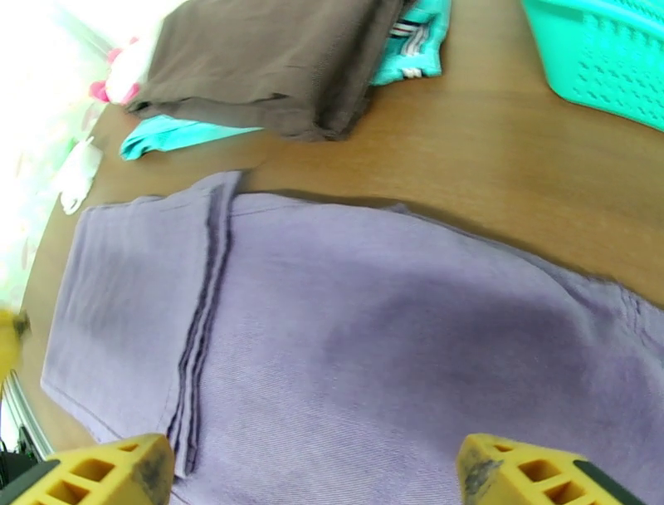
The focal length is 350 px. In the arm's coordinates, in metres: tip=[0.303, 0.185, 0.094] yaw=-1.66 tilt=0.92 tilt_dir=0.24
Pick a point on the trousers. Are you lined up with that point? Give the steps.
Trousers: at (398, 332)
Spot straight below the gripper: (396, 429)
Gap right in the picture: about 0.003 m
Gap up in the picture: about 0.049 m
Picture right, in the arm's axes = (cos(yaw), sin(yaw)) = (cos(-1.66), sin(-1.66)) = (-0.089, -0.996)
Picture up, in the arm's axes = (-sin(yaw), cos(yaw)) = (0.996, -0.089)
Move = gap right * picture right + gap up * picture up = 0.003 * (-0.089, -0.996) + 0.049 * (0.996, -0.089) = (0.049, -0.007) m
Goal = tip + move = (0.303, 0.185) + (0.049, -0.007) = (0.352, 0.178) m
Length of the move = sqrt(0.049^2 + (-0.007)^2) = 0.049 m
Lined up (within 0.02 m)? 0.049 >= 0.02, so no
